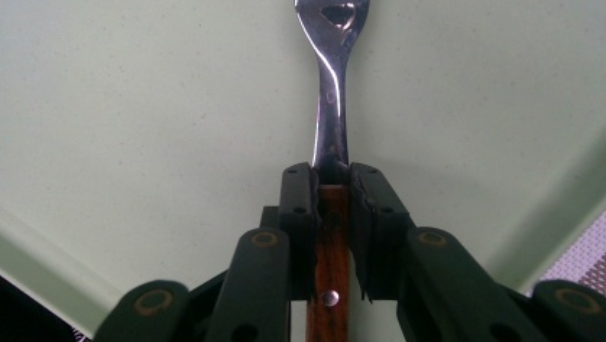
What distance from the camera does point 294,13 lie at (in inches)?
4.41

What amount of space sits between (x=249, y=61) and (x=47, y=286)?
13.2 cm

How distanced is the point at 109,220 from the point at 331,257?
0.348 ft

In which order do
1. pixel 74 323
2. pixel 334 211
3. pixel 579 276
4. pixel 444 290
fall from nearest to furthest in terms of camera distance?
pixel 444 290 → pixel 334 211 → pixel 579 276 → pixel 74 323

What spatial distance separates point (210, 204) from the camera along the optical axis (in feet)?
0.424

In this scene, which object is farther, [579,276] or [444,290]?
[579,276]

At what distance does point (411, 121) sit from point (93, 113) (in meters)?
0.128

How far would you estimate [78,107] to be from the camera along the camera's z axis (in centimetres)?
13.1

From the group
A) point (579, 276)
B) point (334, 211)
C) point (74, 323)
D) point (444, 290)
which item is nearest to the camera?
point (444, 290)

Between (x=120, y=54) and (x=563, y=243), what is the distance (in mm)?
174

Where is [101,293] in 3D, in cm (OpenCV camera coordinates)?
(-9.2, 5.6, 14.2)

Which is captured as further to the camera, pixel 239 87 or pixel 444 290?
pixel 239 87

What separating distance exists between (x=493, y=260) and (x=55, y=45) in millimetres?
191

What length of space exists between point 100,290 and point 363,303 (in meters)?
0.118

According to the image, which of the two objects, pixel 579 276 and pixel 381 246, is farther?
pixel 579 276

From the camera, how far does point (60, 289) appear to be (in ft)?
0.454

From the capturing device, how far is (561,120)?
10.3 cm

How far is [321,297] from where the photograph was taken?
86 millimetres

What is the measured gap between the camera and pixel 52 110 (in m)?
0.133

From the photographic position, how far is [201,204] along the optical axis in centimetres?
13.0

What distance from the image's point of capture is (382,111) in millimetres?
113

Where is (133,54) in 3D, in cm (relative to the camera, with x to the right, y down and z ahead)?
(-6.7, -4.6, 12.4)

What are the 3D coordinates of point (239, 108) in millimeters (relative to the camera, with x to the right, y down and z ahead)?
(-24, -24, 121)
